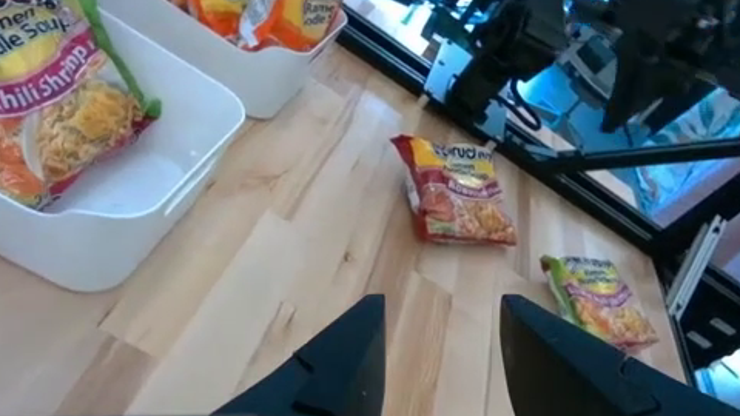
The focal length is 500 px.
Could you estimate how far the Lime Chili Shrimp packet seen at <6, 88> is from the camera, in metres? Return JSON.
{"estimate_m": 0.270}
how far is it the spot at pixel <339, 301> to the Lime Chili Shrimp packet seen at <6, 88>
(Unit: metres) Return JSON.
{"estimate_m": 0.239}
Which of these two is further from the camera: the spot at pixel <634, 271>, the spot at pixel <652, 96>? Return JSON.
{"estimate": "spot at pixel <634, 271>"}
